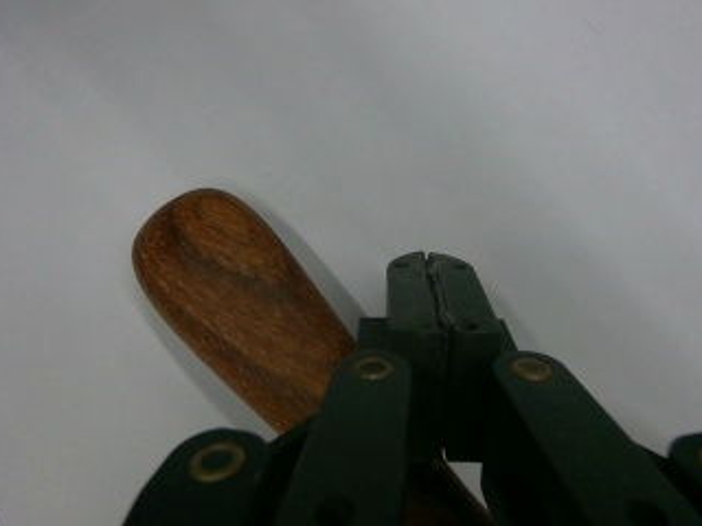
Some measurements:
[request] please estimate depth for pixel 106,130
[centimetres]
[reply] 12.9
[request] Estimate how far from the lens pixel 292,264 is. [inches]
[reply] 3.7
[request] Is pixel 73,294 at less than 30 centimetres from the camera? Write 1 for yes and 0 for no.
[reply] 1
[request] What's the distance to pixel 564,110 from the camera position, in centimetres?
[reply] 12.9
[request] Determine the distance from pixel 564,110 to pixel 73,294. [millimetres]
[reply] 137
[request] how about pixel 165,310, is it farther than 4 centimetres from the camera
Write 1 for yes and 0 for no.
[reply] 1
